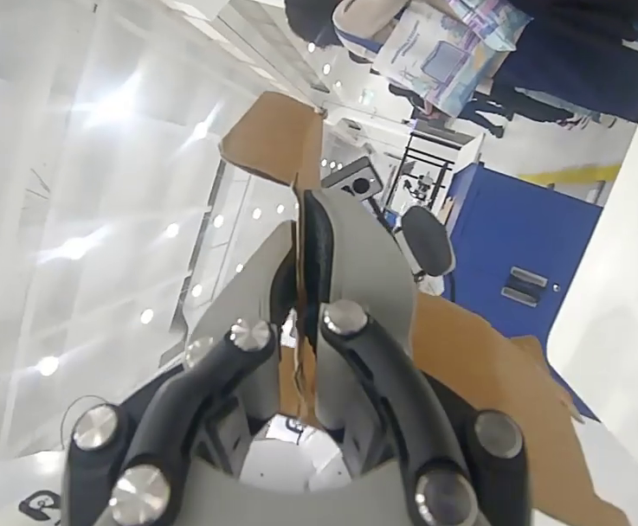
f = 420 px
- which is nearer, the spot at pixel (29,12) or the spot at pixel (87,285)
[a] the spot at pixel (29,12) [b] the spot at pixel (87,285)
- [a]
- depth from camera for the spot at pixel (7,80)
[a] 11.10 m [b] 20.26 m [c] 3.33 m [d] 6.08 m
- [c]
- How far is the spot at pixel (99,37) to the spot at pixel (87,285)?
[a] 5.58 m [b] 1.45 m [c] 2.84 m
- [c]
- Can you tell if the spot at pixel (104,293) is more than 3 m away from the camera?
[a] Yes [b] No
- [a]
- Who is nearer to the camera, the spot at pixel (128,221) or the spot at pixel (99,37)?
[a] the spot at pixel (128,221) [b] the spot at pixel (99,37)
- [b]
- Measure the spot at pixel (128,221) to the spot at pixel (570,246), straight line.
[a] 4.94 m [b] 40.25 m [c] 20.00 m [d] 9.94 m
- [a]
